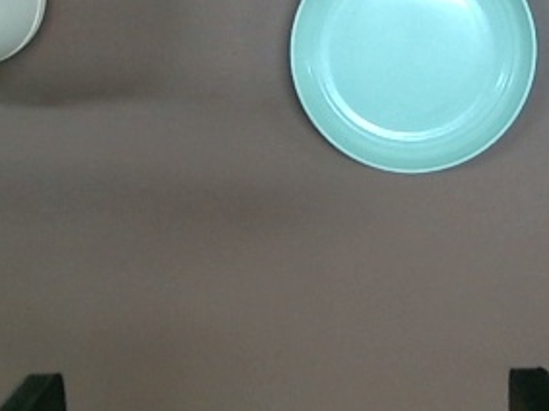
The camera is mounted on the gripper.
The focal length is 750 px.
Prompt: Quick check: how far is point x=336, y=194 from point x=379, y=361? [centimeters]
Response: Roughly 16.0 centimeters.

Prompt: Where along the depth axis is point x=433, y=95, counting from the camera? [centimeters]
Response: The camera is 60.7 centimeters from point x=433, y=95.

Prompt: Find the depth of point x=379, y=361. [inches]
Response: Its depth is about 27.2 inches.

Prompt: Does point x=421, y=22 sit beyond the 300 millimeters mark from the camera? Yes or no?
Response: Yes.

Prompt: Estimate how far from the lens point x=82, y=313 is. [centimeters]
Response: Close to 71.1 centimeters.

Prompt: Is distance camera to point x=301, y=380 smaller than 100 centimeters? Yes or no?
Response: Yes.

